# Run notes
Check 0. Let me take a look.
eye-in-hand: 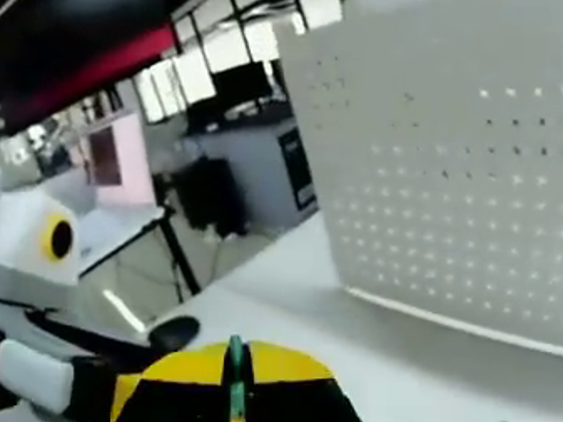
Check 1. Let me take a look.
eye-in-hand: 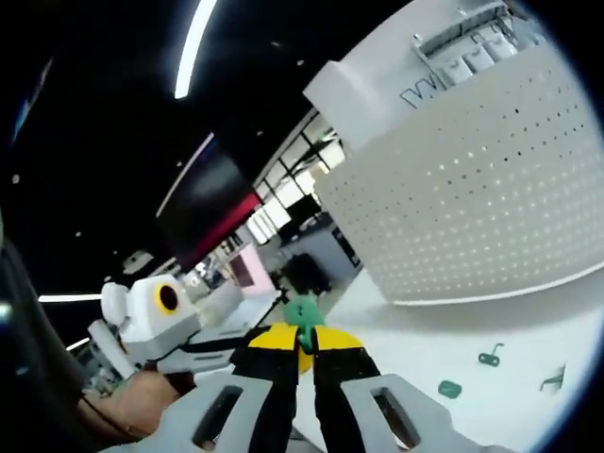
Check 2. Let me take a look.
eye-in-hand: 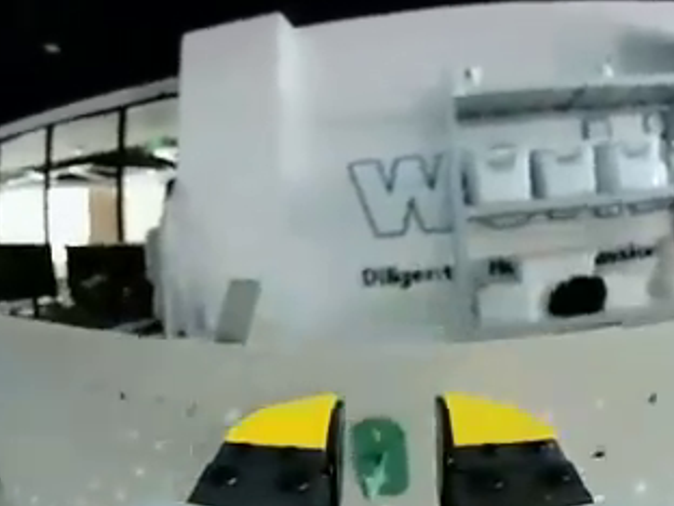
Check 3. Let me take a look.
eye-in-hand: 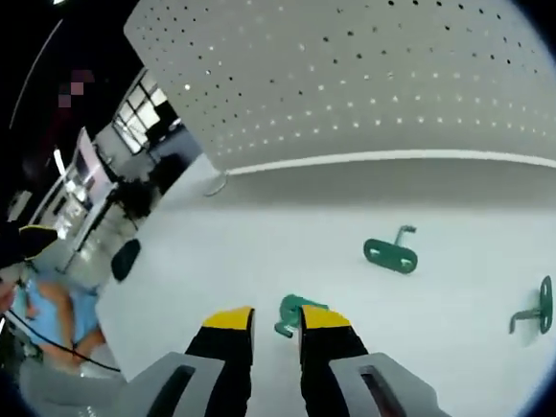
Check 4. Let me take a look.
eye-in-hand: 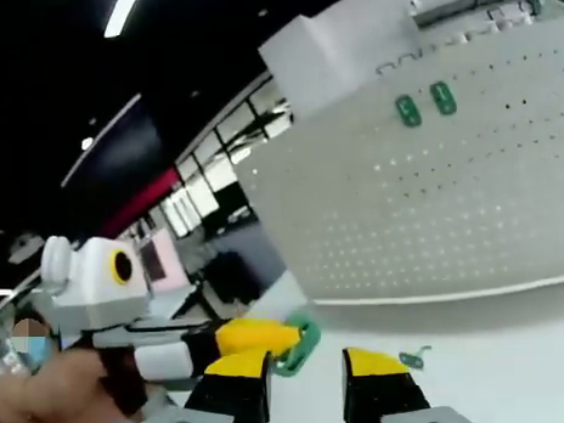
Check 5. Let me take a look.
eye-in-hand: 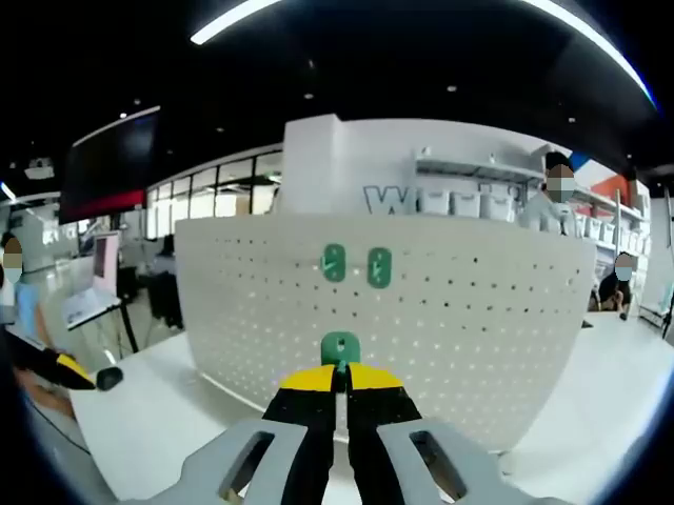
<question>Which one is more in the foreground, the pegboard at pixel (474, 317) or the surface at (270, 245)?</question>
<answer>The pegboard at pixel (474, 317).</answer>
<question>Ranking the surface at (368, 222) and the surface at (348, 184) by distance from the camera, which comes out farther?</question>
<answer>The surface at (348, 184).</answer>
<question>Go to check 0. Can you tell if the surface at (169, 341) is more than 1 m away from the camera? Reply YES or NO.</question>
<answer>NO.</answer>
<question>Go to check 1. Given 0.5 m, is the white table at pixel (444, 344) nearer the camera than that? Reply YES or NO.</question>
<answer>YES.</answer>
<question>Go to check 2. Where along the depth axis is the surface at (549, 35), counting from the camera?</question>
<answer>2.35 m.</answer>
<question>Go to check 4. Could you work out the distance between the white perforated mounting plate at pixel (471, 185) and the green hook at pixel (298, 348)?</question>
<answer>0.30 m.</answer>
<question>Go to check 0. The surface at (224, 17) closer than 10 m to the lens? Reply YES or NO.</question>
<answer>YES.</answer>
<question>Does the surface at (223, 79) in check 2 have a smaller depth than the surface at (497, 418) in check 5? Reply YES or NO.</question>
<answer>NO.</answer>
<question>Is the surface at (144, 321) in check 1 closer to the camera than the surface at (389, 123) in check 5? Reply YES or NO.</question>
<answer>YES.</answer>
